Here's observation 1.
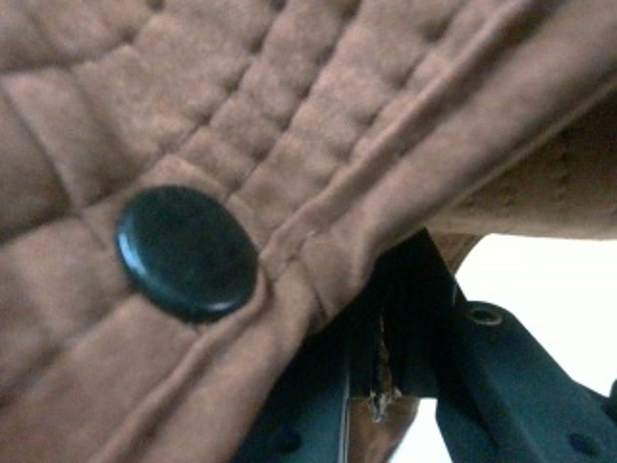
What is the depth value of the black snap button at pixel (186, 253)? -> 5.8 centimeters
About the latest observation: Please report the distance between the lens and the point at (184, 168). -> 6.3 centimeters
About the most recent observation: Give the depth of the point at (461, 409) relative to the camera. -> 6.8 centimeters
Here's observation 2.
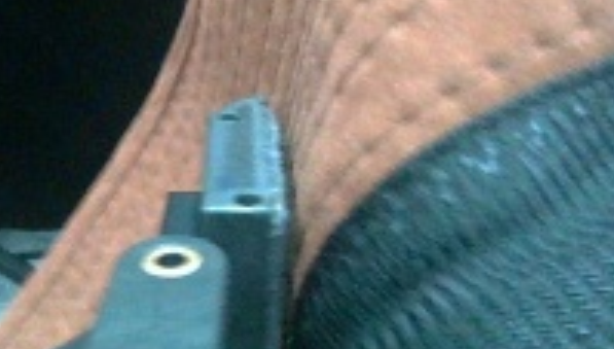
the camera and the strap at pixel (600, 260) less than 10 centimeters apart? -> Yes
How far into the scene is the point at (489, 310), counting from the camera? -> 6.8 centimeters
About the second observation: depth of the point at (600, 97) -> 7.4 centimeters
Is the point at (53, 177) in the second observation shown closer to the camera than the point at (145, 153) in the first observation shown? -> No
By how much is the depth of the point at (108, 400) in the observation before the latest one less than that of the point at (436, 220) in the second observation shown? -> 2.2 centimeters
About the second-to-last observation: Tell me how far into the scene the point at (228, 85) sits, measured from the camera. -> 6.3 centimeters
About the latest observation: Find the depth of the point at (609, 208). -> 7.0 centimeters
